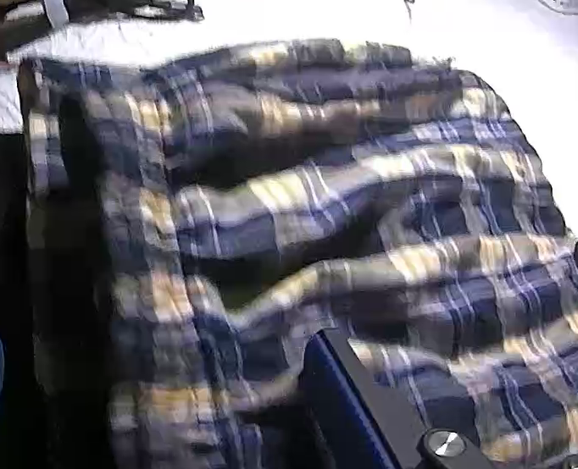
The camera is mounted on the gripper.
**Question:** From the camera's viewpoint, is the surface at column 58, row 49 closer in than the surface at column 530, row 124? Return a boolean.
**Answer:** true

**Question:** How far does the camera sit from the surface at column 13, row 311?
**Answer:** 0.142 m

**Question:** How far does the surface at column 263, row 256 lie from the point of view of this shot?
**Answer:** 0.146 m

